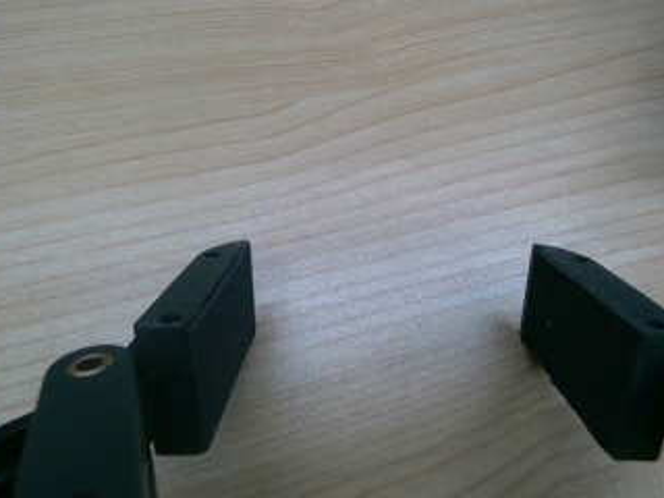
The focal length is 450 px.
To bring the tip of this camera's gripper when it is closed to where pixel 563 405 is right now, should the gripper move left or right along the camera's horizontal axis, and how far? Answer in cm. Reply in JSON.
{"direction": "right", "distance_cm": 3.9}

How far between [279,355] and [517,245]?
6.9 cm

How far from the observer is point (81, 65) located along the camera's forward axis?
155 millimetres

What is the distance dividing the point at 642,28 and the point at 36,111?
213 mm

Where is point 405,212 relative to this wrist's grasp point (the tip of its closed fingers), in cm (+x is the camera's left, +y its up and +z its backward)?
(-0.7, 1.8, -1.1)

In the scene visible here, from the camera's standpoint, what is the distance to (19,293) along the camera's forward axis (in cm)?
11.4

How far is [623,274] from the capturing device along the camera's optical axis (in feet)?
0.375

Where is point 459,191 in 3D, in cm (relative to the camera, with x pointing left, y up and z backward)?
(-3.7, 1.6, -12.8)

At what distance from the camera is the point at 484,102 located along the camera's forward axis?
0.474 feet

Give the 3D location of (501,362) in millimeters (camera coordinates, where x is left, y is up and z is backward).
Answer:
(-40, -27, -104)

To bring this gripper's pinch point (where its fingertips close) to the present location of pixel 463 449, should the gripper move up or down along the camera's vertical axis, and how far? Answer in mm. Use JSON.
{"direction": "down", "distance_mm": 36}

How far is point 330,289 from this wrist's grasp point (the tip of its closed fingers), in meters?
0.014

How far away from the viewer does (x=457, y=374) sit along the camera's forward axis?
103 mm

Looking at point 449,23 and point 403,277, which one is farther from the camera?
point 449,23

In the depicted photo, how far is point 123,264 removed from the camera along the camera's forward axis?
0.118 m

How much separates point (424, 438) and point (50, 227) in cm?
11.0

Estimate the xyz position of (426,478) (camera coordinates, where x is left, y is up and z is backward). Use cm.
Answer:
(-2.0, -4.8, -9.3)

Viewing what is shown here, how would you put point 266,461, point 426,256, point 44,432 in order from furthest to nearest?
point 426,256, point 266,461, point 44,432

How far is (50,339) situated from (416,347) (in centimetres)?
8.7

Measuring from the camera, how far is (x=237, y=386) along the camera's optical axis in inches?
4.07

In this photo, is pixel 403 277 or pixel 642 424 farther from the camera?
pixel 403 277

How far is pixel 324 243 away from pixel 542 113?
0.084 m

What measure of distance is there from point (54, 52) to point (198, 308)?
140 millimetres

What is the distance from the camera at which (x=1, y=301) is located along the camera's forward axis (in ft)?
0.371

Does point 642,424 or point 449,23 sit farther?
point 449,23

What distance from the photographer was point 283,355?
10.6 cm

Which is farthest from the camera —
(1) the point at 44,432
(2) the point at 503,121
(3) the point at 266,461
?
(2) the point at 503,121
